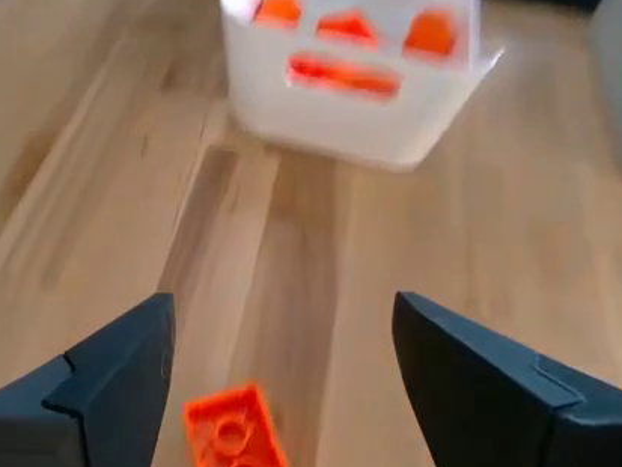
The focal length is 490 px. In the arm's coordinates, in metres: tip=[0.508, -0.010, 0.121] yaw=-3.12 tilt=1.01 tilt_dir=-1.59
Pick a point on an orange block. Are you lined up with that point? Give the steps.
Orange block: at (237, 446)
Spot straight below the gripper: (254, 425)
Error right in the picture ≈ -0.006 m
Error up in the picture ≈ -0.007 m
Picture right, in the arm's axes = (cos(yaw), sin(yaw)) = (cos(-3.12), sin(-3.12)) = (-1.000, -0.022)
Picture up, in the arm's axes = (-sin(yaw), cos(yaw)) = (0.022, -1.000)
Move = error right × picture right + error up × picture up = -0.006 × (-1.000, -0.022) + (-0.007) × (0.022, -1.000) = (0.006, 0.007) m
New position = tip + move = (0.508, -0.010) + (0.006, 0.007) = (0.514, -0.003) m
Length of the move = √(0.006² + 0.007²) = 0.009 m
Lined up (within 0.02 m)? 0.009 < 0.02, so yes
